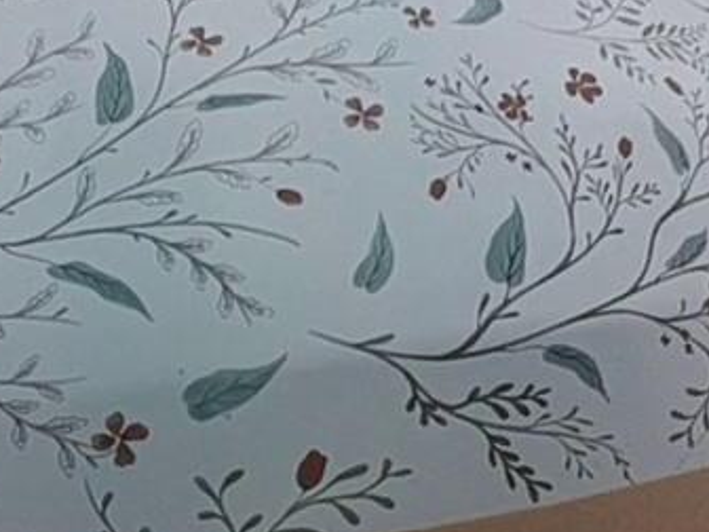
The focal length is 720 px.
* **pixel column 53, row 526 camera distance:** 17.4 cm
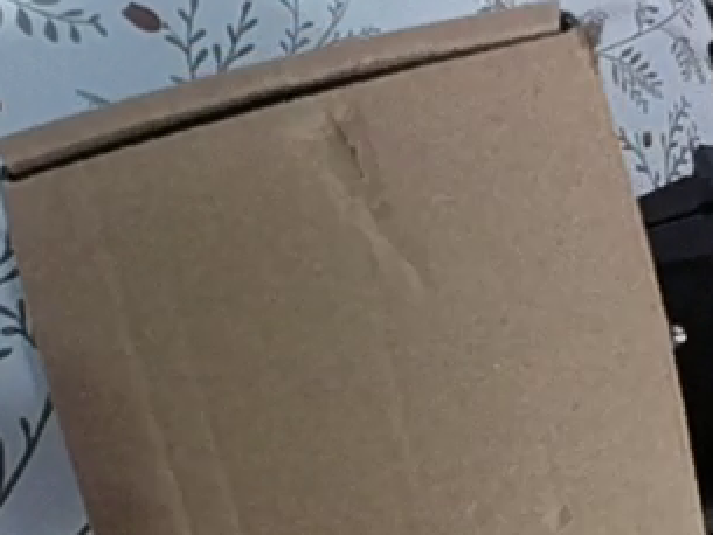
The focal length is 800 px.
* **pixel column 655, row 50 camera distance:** 27.4 cm
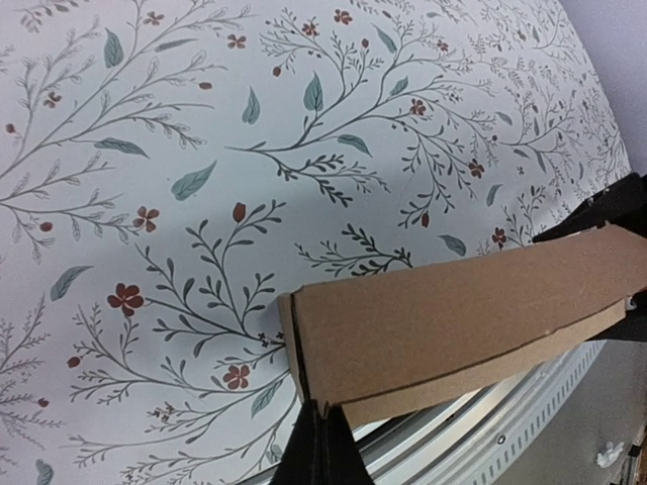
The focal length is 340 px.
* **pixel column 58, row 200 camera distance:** 15.7 cm
